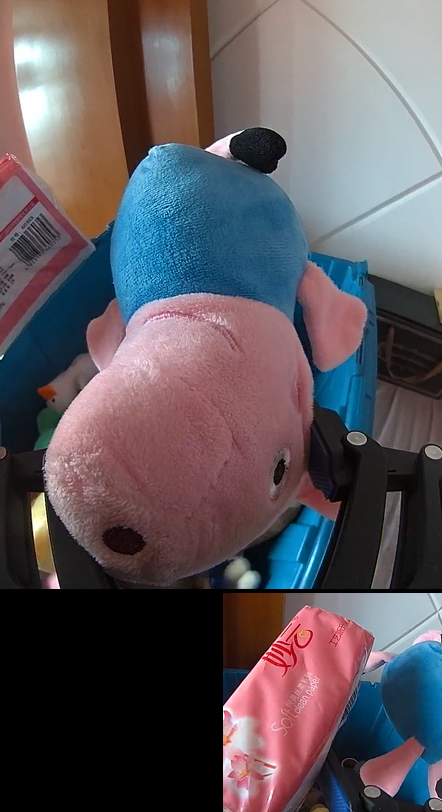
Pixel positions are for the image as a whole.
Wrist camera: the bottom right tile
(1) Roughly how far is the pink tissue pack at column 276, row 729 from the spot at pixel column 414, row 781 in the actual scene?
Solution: 36.0 centimeters
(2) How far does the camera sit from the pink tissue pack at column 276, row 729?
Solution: 8.5 centimeters
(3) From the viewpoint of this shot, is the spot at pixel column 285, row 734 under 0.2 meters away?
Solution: yes
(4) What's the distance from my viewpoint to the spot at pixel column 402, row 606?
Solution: 55.9 centimeters
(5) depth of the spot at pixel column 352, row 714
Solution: 49.2 centimeters
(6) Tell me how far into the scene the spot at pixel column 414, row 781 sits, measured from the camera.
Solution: 37.6 centimeters
